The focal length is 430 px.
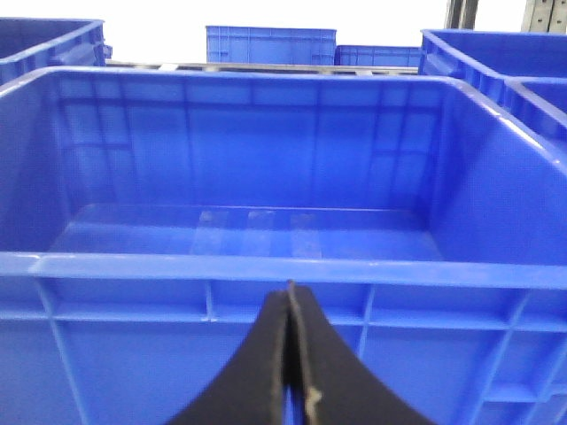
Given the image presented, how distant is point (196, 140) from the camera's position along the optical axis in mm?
459

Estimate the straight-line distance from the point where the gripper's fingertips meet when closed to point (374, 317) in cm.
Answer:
8.7

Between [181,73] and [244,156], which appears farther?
[244,156]

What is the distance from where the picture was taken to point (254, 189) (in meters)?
0.488

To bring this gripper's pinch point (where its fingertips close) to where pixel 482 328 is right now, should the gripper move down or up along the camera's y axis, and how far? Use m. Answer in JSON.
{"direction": "down", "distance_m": 0.023}

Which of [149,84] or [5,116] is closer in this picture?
[5,116]

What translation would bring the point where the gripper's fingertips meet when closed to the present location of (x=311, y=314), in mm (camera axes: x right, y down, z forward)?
(5, -7, -20)

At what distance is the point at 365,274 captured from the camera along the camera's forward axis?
17.4cm

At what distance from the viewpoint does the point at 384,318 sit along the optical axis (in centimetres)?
19.3

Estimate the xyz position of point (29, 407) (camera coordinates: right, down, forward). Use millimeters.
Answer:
(-136, 108, 231)

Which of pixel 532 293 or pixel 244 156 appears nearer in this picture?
pixel 532 293

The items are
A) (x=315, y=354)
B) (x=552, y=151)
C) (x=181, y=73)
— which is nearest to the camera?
(x=315, y=354)

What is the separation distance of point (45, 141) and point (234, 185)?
18.9 centimetres

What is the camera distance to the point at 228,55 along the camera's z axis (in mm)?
1241

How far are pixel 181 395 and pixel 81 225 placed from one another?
30.1cm

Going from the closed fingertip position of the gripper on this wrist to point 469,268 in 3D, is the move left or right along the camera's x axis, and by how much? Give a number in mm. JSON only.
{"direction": "right", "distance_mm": 73}

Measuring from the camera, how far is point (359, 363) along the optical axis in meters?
0.079

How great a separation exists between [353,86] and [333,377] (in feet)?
1.276

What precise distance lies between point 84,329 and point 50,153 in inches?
11.37

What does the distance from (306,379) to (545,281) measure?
0.139 meters

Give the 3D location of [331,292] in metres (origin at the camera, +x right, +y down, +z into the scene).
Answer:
(0.019, 0.039, 0.188)

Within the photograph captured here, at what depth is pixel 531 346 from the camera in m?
0.206

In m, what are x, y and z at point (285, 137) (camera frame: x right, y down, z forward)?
(-0.001, -0.069, 0.456)

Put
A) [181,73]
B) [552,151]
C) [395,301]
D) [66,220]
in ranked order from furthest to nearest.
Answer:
[66,220] > [181,73] > [552,151] > [395,301]

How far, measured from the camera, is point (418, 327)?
19.5cm

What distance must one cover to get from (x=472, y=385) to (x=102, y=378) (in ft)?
0.607

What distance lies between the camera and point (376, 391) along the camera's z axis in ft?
0.228
